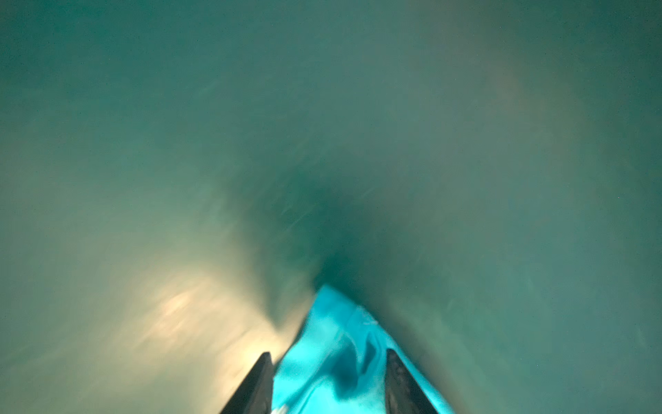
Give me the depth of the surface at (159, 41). About 85 mm
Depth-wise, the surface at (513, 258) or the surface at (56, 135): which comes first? The surface at (56, 135)
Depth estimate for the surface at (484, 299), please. About 119 mm
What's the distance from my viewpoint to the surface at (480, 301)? About 119 mm
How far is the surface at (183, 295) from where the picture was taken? About 103 mm
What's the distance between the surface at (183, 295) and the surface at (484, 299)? About 146 mm
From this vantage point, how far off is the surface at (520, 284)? About 120 mm
